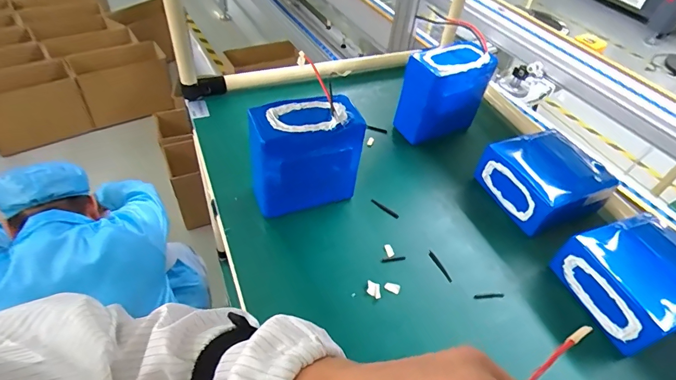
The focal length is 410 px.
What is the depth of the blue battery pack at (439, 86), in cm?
73.4
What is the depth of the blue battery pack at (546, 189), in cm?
66.0
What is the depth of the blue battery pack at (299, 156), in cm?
60.5
